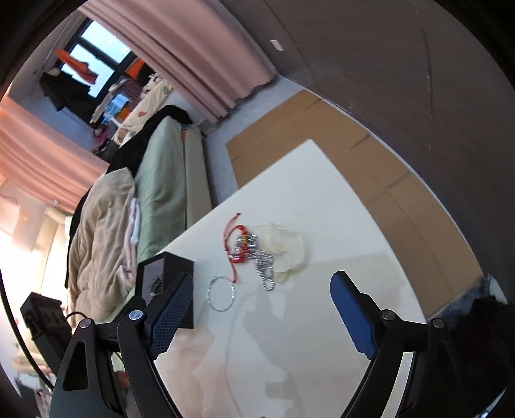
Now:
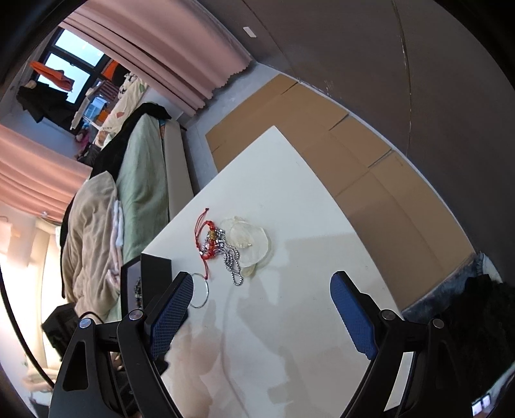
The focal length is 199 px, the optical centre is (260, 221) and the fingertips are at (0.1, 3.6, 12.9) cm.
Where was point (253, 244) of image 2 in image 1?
[289, 250]
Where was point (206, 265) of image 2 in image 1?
[234, 268]
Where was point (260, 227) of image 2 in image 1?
[297, 234]
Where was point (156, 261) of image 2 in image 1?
[179, 261]
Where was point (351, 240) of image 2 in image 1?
[383, 252]
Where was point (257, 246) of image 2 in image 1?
[292, 253]
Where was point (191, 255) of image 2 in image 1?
[217, 258]
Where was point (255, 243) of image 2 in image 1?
[290, 249]
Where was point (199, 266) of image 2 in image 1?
[226, 269]
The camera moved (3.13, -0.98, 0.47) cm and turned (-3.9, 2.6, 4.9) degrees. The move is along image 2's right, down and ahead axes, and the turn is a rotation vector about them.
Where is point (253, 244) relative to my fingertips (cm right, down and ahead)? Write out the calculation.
In image 1: (289, 250)
Lens distortion: small
With the camera's turn undone = (289, 250) rotated by (3.9, -2.6, -4.9) degrees = (281, 234)
Disparity in x = 281 - 253 = 28 px
Pixels from centre = 281 - 260 = 21 px
Depth = (focal length * move right - pixels from centre * move ahead) / disparity = (199 * 3.13 - 21 * 0.47) / 28 = (622.87 - 9.87) / 28 = 613 / 28 = 21.9 cm
Right of the camera = (x - centre x) * depth / focal length = (253 - 260) * 21.9 / 199 = -0.8 cm
Down from the camera = (y - centre y) * depth / focal length = (244 - 221) * 21.9 / 199 = 2.5 cm
From the fingertips = (right, down, depth) - fingertips = (-0.8, 2.5, 21.9) - (0.1, 3.6, 12.9) = (-0.9, -1.1, 9.0) cm
Is that point where the fingertips would close? no
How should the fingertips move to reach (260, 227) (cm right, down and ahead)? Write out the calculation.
In image 1: (297, 234)
Lens distortion: small
With the camera's turn undone = (297, 234) rotated by (3.9, -2.6, -4.9) degrees = (288, 218)
Disparity in x = 288 - 260 = 28 px
Pixels from centre = 288 - 260 = 28 px
Depth = (focal length * move right - pixels from centre * move ahead) / disparity = (199 * 3.13 - 28 * 0.47) / 28 = (622.87 - 13.16) / 28 = 609.71 / 28 = 21.8 cm
Right of the camera = (x - centre x) * depth / focal length = (260 - 260) * 21.8 / 199 = 0.0 cm
Down from the camera = (y - centre y) * depth / focal length = (227 - 221) * 21.8 / 199 = 0.7 cm
From the fingertips = (right, down, depth) - fingertips = (0.0, 0.7, 21.8) - (0.1, 3.6, 12.9) = (-0.1, -2.9, 8.9) cm
Is that point where the fingertips would close? no
